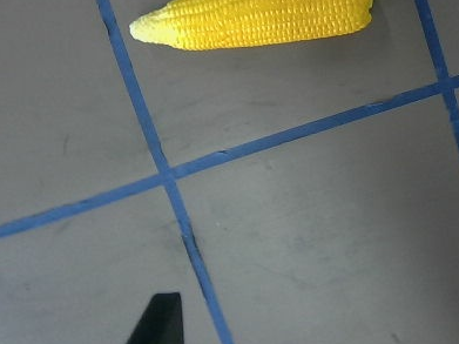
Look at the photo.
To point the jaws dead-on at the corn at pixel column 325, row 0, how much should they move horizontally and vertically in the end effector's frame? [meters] right 0.005 m, up 0.109 m
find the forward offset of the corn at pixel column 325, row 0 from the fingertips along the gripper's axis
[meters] roughly 0.236 m
